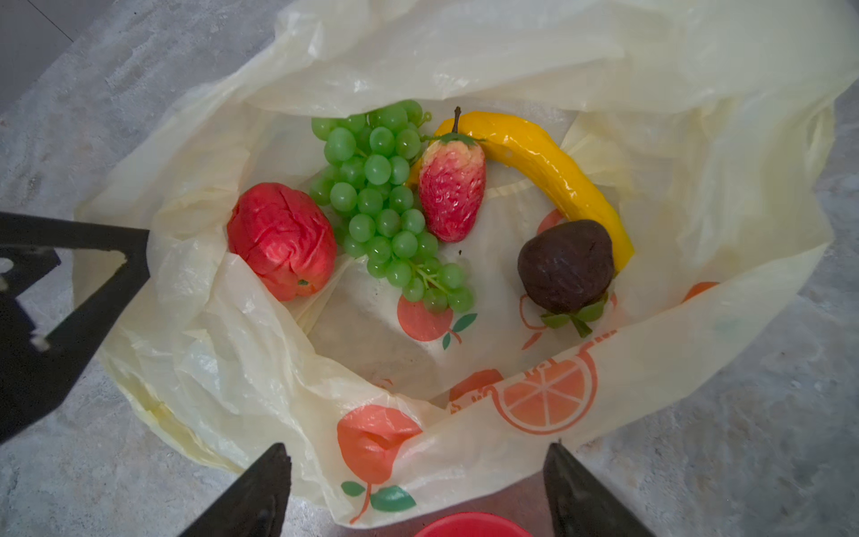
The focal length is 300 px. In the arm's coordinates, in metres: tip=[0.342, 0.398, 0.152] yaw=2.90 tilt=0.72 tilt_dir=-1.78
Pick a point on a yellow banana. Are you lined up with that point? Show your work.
Yellow banana: at (548, 167)
Spot straight below the gripper: (415, 422)
Offset right in the image ≈ 0.102 m
Offset up in the image ≈ 0.165 m
Image right, in the arm's axes = (cos(yaw), sin(yaw)) = (cos(2.90), sin(2.90)) = (-0.971, 0.239)
Image up, in the arm's axes = (-sin(yaw), cos(yaw)) = (-0.239, -0.971)
Move = offset right × image right + offset up × image up = 0.102 × (-0.971, 0.239) + 0.165 × (-0.239, -0.971) = (-0.138, -0.136) m
Target = tip + move = (0.342, 0.398) + (-0.138, -0.136) = (0.204, 0.262) m
Length of the move = √((-0.138)² + (-0.136)²) = 0.194 m
Lined up (within 0.02 m)? 0.194 ≥ 0.02, so no
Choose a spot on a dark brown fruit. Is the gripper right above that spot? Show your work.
Dark brown fruit: at (565, 265)
Spot straight below the gripper: (415, 422)
Offset right in the image ≈ 0.095 m
Offset up in the image ≈ 0.085 m
Image right, in the arm's axes = (cos(yaw), sin(yaw)) = (cos(2.90), sin(2.90)) = (-0.971, 0.239)
Image up, in the arm's axes = (-sin(yaw), cos(yaw)) = (-0.239, -0.971)
Move = offset right × image right + offset up × image up = 0.095 × (-0.971, 0.239) + 0.085 × (-0.239, -0.971) = (-0.113, -0.060) m
Target = tip + move = (0.342, 0.398) + (-0.113, -0.060) = (0.229, 0.338) m
Length of the move = √((-0.113)² + (-0.060)²) = 0.128 m
Lined up (within 0.02 m)? 0.128 ≥ 0.02, so no
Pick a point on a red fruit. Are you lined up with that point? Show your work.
Red fruit: at (281, 240)
Spot straight below the gripper: (415, 422)
Offset right in the image ≈ -0.082 m
Offset up in the image ≈ 0.098 m
Image right, in the arm's axes = (cos(yaw), sin(yaw)) = (cos(2.90), sin(2.90)) = (-0.971, 0.239)
Image up, in the arm's axes = (-sin(yaw), cos(yaw)) = (-0.239, -0.971)
Move = offset right × image right + offset up × image up = -0.082 × (-0.971, 0.239) + 0.098 × (-0.239, -0.971) = (0.056, -0.115) m
Target = tip + move = (0.342, 0.398) + (0.056, -0.115) = (0.398, 0.283) m
Length of the move = √(0.056² + (-0.115)²) = 0.128 m
Lined up (within 0.02 m)? 0.128 ≥ 0.02, so no
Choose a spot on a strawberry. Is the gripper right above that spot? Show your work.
Strawberry: at (453, 186)
Spot straight below the gripper: (415, 422)
Offset right in the image ≈ 0.027 m
Offset up in the image ≈ 0.143 m
Image right, in the arm's axes = (cos(yaw), sin(yaw)) = (cos(2.90), sin(2.90)) = (-0.971, 0.239)
Image up, in the arm's axes = (-sin(yaw), cos(yaw)) = (-0.239, -0.971)
Move = offset right × image right + offset up × image up = 0.027 × (-0.971, 0.239) + 0.143 × (-0.239, -0.971) = (-0.060, -0.132) m
Target = tip + move = (0.342, 0.398) + (-0.060, -0.132) = (0.282, 0.266) m
Length of the move = √((-0.060)² + (-0.132)²) = 0.145 m
Lined up (within 0.02 m)? 0.145 ≥ 0.02, so no
